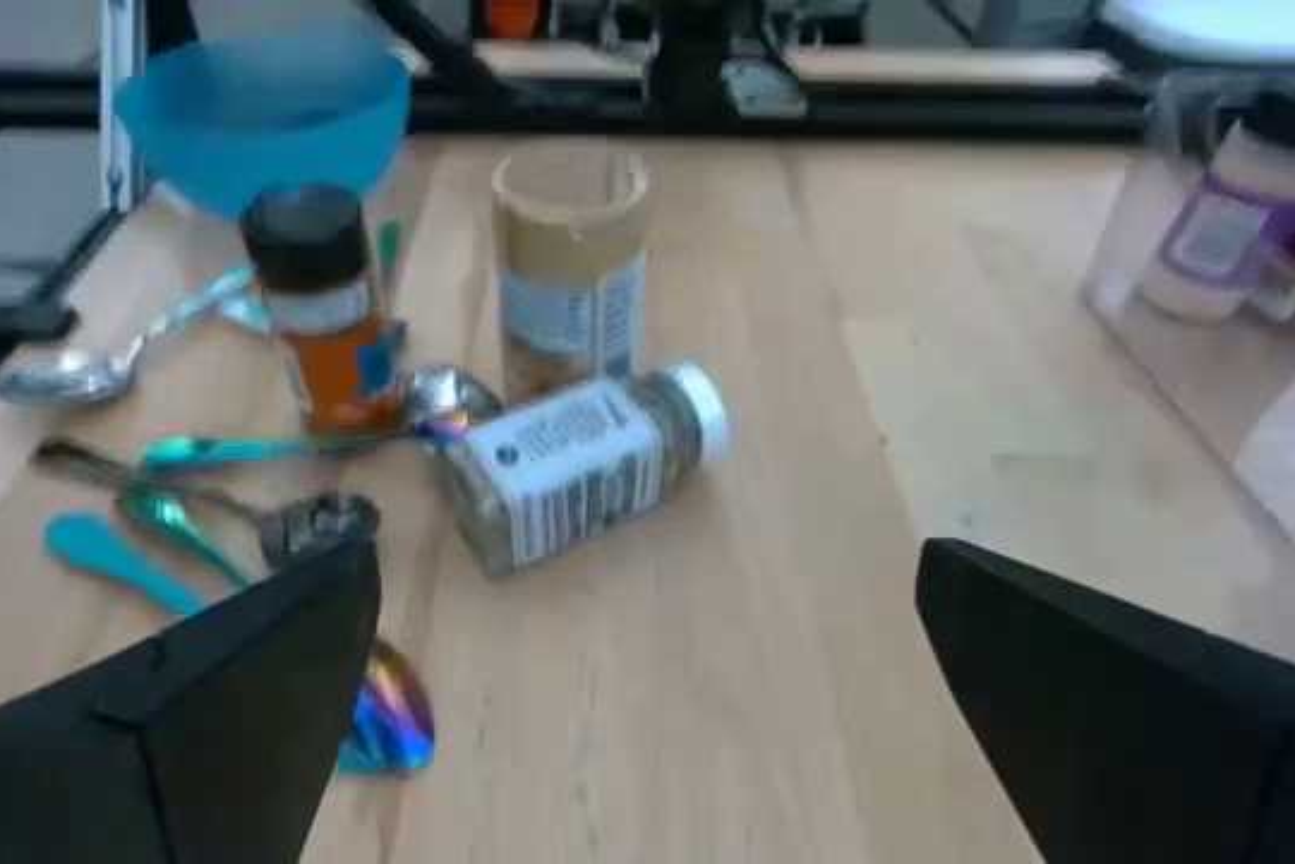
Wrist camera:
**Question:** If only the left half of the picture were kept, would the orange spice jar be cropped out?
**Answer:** no

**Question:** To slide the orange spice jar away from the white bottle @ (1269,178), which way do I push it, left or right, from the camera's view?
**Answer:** left

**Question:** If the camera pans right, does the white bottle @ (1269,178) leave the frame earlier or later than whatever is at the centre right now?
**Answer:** later

